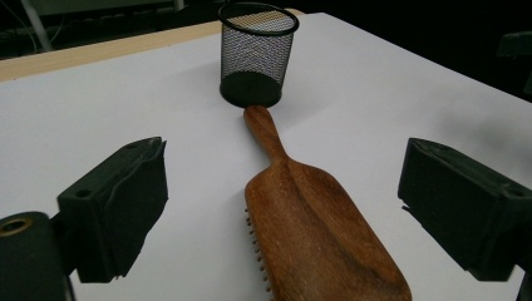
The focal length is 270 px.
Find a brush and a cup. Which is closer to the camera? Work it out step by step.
Brush: at (314, 231), depth ≈ 18.2 cm
Cup: at (257, 53), depth ≈ 28.9 cm
Compare the depths: 18.2 < 28.9
Answer: brush
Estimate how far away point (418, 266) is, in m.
0.223
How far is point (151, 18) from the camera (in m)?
1.771
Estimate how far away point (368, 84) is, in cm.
42.4
